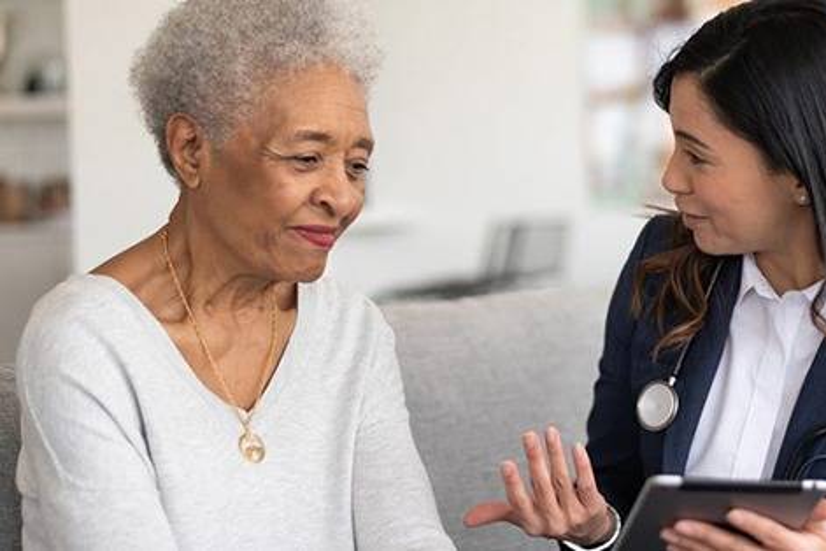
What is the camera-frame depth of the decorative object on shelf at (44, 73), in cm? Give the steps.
Opposite edges: (22, 79), (66, 78)
Real size parallel to the image plane ≈ 18.6 cm
Size in pixels = sqrt((66 - 22)^2 + (79 - 78)^2) = 44 px
Focal length ≈ 1640 px
Depth = focal length * real size / size in pixels = 1640 * 18.6 / 44 = 693.3 cm
